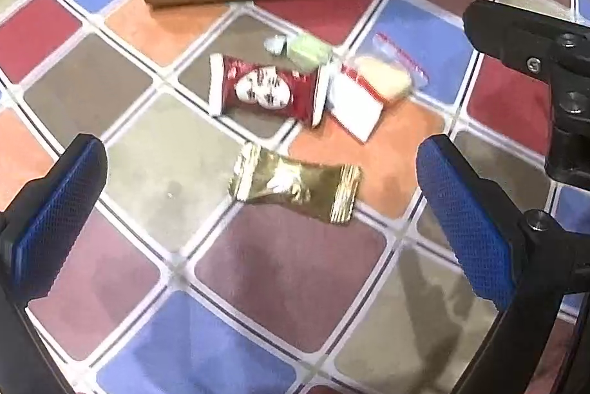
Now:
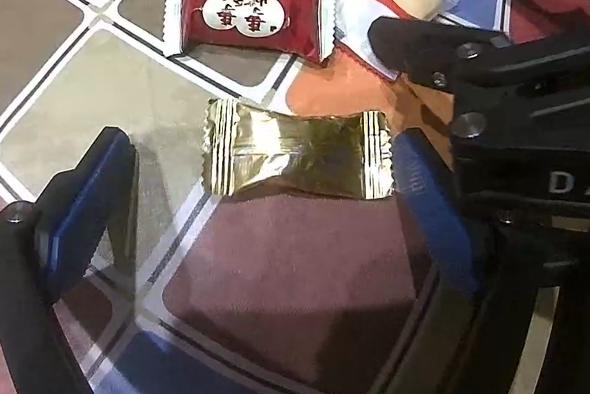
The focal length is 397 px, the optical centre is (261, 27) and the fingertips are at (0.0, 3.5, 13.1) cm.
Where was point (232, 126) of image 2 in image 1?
[251, 164]
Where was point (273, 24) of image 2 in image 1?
[282, 100]
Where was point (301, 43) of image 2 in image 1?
[300, 114]
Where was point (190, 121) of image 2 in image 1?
[224, 159]
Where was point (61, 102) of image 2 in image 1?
[136, 142]
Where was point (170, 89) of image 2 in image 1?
[212, 138]
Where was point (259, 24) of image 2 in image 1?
[273, 99]
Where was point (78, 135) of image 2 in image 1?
[148, 166]
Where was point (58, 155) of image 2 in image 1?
[132, 178]
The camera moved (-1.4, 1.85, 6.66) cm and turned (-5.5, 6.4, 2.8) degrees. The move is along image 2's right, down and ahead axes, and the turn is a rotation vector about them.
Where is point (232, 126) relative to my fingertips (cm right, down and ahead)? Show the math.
Same point in image 1: (251, 164)
Lens distortion: small
With the camera's turn undone = (251, 164) rotated by (5.5, -6.4, -2.8) degrees = (213, 125)
Shift in x = 213 − 232 = -19 px
Pixels from centre = 213 − 261 = -48 px
Depth = (focal length × move right − pixels from centre × move ahead) ÷ shift = (397 × (-1.4) − (-48) × 6.66) ÷ (-19) = (-555.8 − (-319.68)) ÷ (-19) = -236.12 ÷ (-19) = 12.4 cm
Right of the camera = (x − centre x) × depth ÷ focal length = (232 − 261) × 12.4 ÷ 397 = -0.9 cm
Down from the camera = (y − centre y) × depth ÷ focal length = (126 − 27) × 12.4 ÷ 397 = 3.1 cm
From the fingertips = (right, down, depth) − fingertips = (-0.9, 3.1, 12.4) − (0.0, 3.5, 13.1) = (-0.9, -0.4, -0.7) cm
Is that point where the fingertips would close? yes
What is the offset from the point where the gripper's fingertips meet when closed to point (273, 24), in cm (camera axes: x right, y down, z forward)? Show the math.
Same point in image 1: (282, 100)
Lens distortion: small
With the camera's turn undone = (282, 100) rotated by (5.5, -6.4, -2.8) degrees = (240, 61)
Shift in y = 61 − 24 = 37 px
Pixels from centre = 61 − 27 = 34 px
Depth = (focal length × move down − pixels from centre × move ahead) ÷ shift = (397 × 1.85 − 34 × 6.66) ÷ 37 = (734.45 − 226.44) ÷ 37 = 508.01 ÷ 37 = 13.7 cm
Right of the camera = (x − centre x) × depth ÷ focal length = (273 − 261) × 13.7 ÷ 397 = 0.4 cm
Down from the camera = (y − centre y) × depth ÷ focal length = (24 − 27) × 13.7 ÷ 397 = -0.1 cm
From the fingertips = (right, down, depth) − fingertips = (0.4, -0.1, 13.7) − (0.0, 3.5, 13.1) = (0.4, -3.6, 0.6) cm
Is that point where the fingertips would close? no
